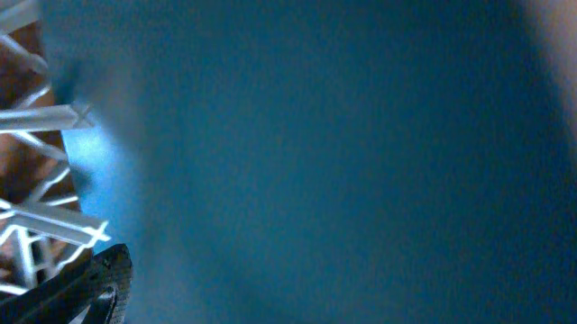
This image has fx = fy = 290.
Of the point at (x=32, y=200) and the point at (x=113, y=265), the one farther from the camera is the point at (x=32, y=200).
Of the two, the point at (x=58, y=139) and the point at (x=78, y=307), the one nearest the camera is the point at (x=78, y=307).
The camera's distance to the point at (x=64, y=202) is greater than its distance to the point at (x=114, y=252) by 4.2 inches.
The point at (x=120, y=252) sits 3.4 inches from the camera.
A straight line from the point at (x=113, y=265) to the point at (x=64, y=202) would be 5.7 inches long.
